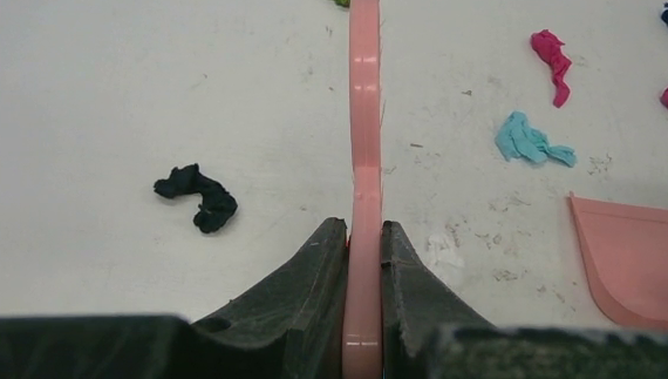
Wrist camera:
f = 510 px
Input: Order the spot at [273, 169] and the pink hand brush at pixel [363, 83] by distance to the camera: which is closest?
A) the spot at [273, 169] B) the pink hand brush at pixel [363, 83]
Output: B)
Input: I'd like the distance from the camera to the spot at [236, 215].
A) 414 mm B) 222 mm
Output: A)
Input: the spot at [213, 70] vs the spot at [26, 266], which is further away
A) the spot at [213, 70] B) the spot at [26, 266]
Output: A)
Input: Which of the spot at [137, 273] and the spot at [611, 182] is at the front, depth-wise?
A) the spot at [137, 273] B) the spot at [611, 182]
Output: A)
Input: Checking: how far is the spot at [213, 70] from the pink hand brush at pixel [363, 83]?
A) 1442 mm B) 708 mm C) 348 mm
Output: C)
